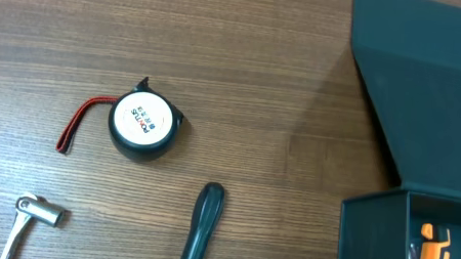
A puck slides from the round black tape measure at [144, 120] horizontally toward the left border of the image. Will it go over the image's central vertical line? No.
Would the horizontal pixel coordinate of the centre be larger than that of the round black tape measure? Yes.
